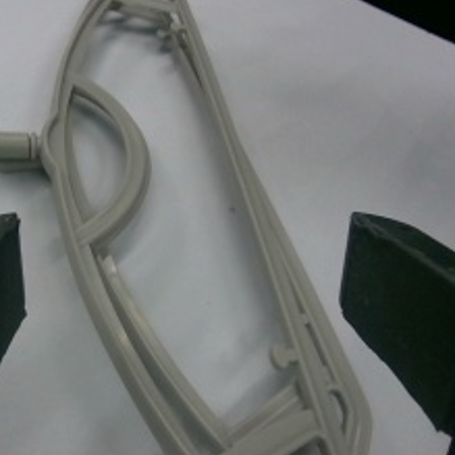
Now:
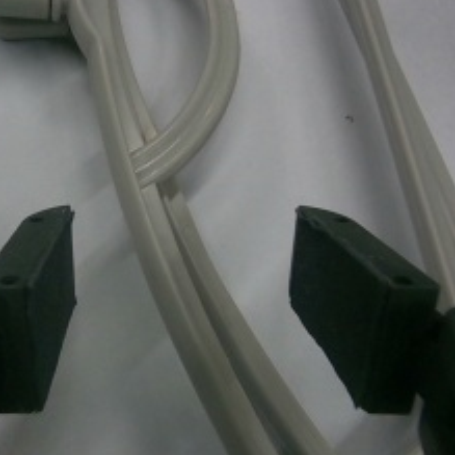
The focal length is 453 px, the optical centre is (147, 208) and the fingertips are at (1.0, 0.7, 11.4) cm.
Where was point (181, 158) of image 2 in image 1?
[108, 229]
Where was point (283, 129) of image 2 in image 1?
[185, 218]
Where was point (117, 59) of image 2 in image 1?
[68, 176]
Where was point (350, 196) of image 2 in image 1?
[231, 258]
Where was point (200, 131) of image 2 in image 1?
[122, 210]
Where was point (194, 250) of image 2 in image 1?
[118, 288]
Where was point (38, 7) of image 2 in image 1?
[23, 152]
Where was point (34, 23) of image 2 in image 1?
[20, 162]
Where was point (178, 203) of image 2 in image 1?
[108, 262]
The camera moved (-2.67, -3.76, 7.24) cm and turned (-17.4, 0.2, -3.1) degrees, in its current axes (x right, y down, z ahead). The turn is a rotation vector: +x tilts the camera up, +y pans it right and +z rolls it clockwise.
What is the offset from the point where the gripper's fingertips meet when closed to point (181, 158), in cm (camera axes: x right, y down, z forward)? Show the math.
Same point in image 1: (108, 229)
Lens distortion: small
With the camera's turn undone = (108, 229) rotated by (17.4, -0.2, 3.1) degrees = (108, 87)
Shift in x = 108 − 181 = -73 px
Pixels from centre = 108 − 147 = -39 px
Depth = (focal length × move right − pixels from centre × move ahead) ÷ shift = (453 × (-2.67) − (-39) × 7.24) ÷ (-73) = (-1209.51 − (-282.36)) ÷ (-73) = -927.15 ÷ (-73) = 12.7 cm
Right of the camera = (x − centre x) × depth ÷ focal length = (181 − 147) × 12.7 ÷ 453 = 1.0 cm
Down from the camera = (y − centre y) × depth ÷ focal length = (158 − 208) × 12.7 ÷ 453 = -1.4 cm
Offset = (right, down, depth) − fingertips = (1.0, -1.4, 12.7) − (1.0, 0.7, 11.4) = (0.0, -2.1, 1.3) cm
Would closing now pinch that exact spot? no
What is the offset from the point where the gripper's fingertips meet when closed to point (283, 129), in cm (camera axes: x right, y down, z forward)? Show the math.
Same point in image 1: (185, 218)
Lens distortion: small
With the camera's turn undone = (185, 218) rotated by (17.4, -0.2, 3.1) degrees = (188, 79)
Shift in x = 188 − 283 = -95 px
Pixels from centre = 188 − 147 = 41 px
Depth = (focal length × move right − pixels from centre × move ahead) ÷ shift = (453 × (-2.67) − 41 × 7.24) ÷ (-95) = (-1209.51 − 296.84) ÷ (-95) = -1506.35 ÷ (-95) = 15.9 cm
Right of the camera = (x − centre x) × depth ÷ focal length = (283 − 147) × 15.9 ÷ 453 = 4.8 cm
Down from the camera = (y − centre y) × depth ÷ focal length = (129 − 208) × 15.9 ÷ 453 = -2.8 cm
Offset = (right, down, depth) − fingertips = (4.8, -2.8, 15.9) − (1.0, 0.7, 11.4) = (3.8, -3.5, 4.5) cm
Would closing now pinch that exact spot? no
